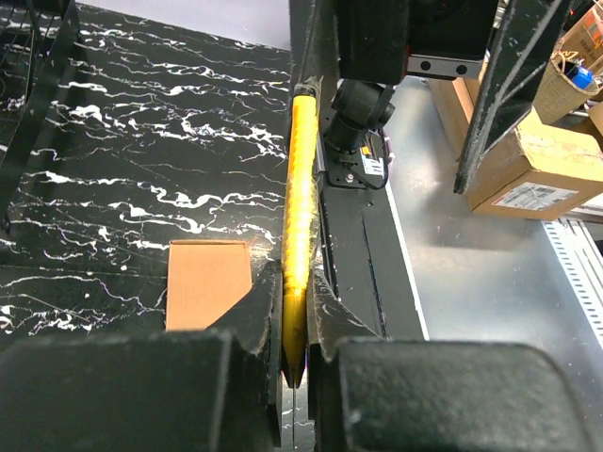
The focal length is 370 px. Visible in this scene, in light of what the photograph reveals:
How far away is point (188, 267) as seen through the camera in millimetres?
409

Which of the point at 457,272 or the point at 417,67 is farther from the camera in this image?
the point at 457,272

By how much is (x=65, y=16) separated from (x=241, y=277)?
0.466 metres

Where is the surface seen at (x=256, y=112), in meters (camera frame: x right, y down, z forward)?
(-0.081, -0.204, 0.640)

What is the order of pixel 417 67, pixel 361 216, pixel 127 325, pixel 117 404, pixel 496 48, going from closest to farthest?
pixel 117 404 < pixel 496 48 < pixel 417 67 < pixel 127 325 < pixel 361 216

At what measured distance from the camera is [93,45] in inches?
23.84

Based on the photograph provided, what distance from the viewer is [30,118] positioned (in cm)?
44.2

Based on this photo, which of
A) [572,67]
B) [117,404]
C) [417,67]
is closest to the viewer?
[117,404]

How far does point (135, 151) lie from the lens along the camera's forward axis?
1.725 feet

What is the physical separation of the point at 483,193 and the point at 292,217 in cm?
61.3

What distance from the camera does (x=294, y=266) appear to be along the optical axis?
0.405ft

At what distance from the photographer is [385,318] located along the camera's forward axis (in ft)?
1.662

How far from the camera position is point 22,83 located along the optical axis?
52.5 cm

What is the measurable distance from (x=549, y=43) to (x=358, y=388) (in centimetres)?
19.8

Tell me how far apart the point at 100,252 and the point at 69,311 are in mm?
75

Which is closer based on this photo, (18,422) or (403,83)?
(18,422)

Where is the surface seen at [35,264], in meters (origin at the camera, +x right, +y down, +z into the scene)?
(-0.302, 0.039, 0.411)

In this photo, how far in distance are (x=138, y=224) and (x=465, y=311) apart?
0.485 meters

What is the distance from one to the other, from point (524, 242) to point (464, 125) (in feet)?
0.829

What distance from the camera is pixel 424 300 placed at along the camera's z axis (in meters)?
0.543

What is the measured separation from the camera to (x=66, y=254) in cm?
42.6

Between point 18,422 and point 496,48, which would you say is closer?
point 18,422

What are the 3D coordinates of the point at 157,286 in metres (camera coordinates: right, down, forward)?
(-0.174, 0.069, 0.439)
